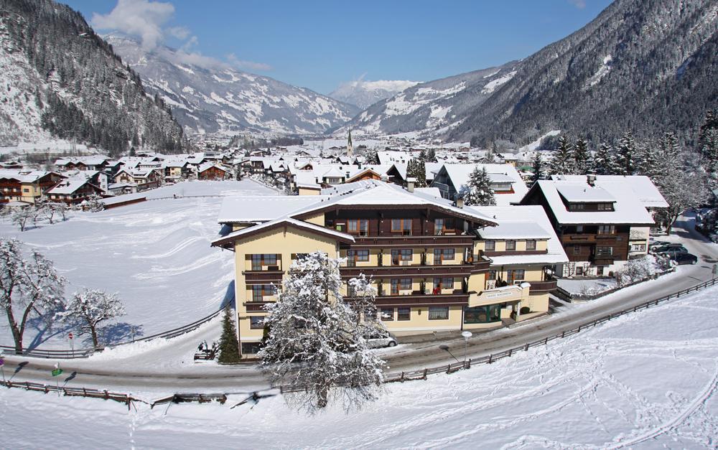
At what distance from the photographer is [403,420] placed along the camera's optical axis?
2553 centimetres

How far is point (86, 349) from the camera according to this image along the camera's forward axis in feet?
113

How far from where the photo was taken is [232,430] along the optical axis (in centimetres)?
2502

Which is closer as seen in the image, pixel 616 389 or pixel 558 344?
pixel 616 389

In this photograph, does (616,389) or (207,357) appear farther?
(207,357)

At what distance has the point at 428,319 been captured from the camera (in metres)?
37.0

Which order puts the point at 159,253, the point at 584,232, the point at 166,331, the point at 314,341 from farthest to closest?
1. the point at 159,253
2. the point at 584,232
3. the point at 166,331
4. the point at 314,341

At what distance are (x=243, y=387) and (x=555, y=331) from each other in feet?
80.7

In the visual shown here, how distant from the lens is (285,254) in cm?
3362

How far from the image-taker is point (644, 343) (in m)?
32.7

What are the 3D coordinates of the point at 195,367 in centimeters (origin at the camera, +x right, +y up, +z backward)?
(-1152, -1003, -3212)

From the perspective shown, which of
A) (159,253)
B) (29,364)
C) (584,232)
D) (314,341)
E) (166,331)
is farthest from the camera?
(159,253)

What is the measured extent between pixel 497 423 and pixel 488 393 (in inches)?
139

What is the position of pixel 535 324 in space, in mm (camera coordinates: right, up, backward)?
(14854, -8410, -38375)

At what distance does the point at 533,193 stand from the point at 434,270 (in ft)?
88.4

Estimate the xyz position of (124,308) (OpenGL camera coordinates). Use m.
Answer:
(-23.90, -8.57, -46.44)

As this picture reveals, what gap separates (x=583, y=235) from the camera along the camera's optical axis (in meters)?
50.7

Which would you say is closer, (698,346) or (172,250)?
(698,346)

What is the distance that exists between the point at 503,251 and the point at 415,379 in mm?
15972

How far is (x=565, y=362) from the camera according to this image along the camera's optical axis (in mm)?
30656

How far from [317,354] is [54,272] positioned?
88.9 ft

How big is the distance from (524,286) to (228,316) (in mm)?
24390

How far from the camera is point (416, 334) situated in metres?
36.6
